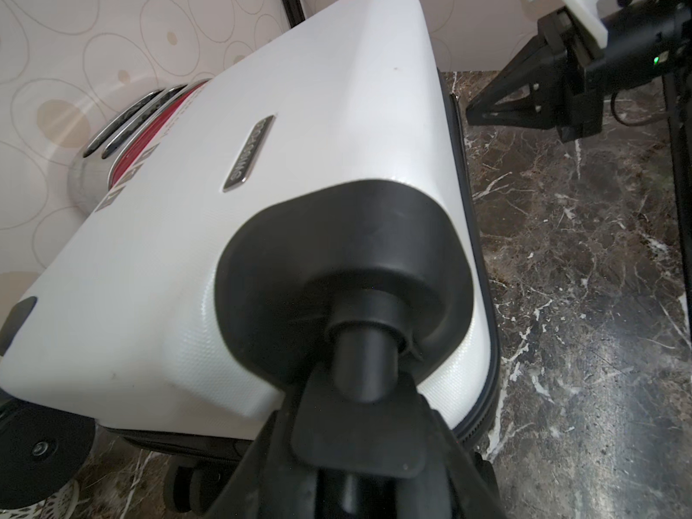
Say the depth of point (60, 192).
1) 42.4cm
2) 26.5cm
1
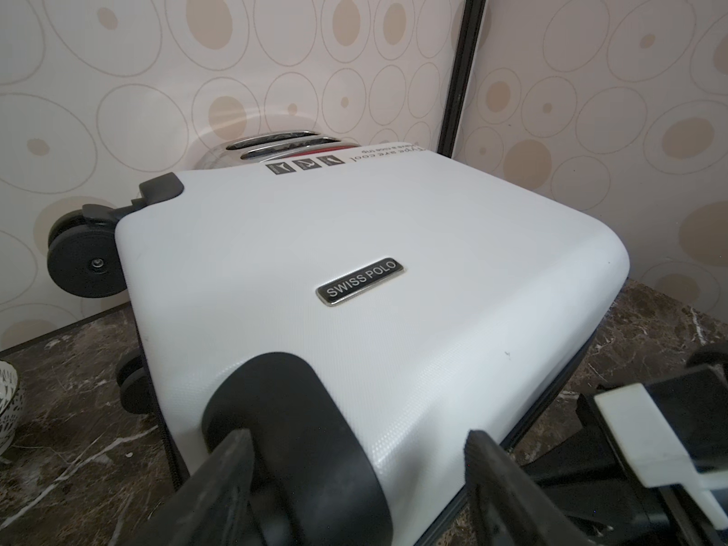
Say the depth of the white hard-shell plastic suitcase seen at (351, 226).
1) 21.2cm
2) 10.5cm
1
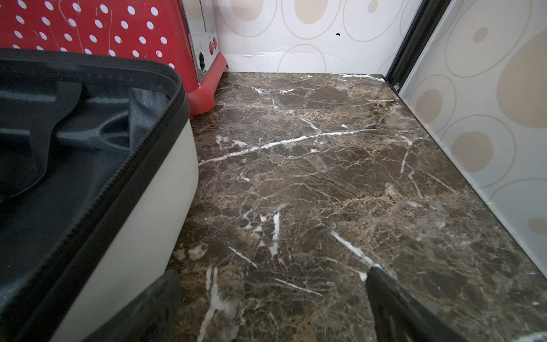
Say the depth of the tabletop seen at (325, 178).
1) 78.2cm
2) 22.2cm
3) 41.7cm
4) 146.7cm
2
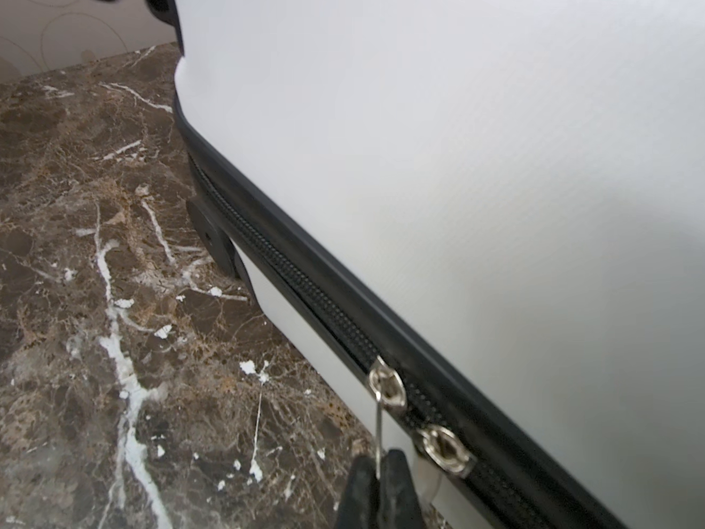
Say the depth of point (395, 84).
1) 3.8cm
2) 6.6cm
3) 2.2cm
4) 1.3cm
2
